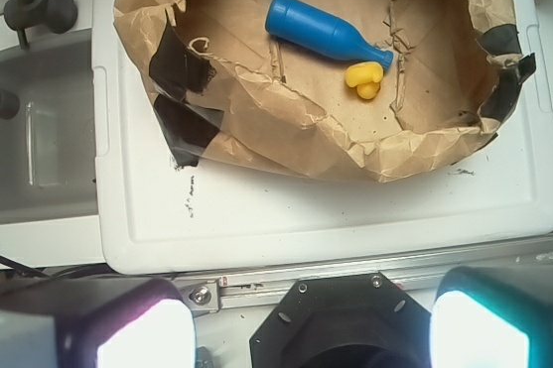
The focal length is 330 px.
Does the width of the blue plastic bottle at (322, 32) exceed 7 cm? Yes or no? no
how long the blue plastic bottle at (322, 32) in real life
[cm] 11.2 cm
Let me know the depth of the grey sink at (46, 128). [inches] 11.6 in
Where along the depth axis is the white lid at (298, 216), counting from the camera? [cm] 28.0 cm
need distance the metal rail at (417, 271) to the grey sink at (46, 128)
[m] 0.364 m
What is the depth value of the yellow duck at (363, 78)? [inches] 10.7 in
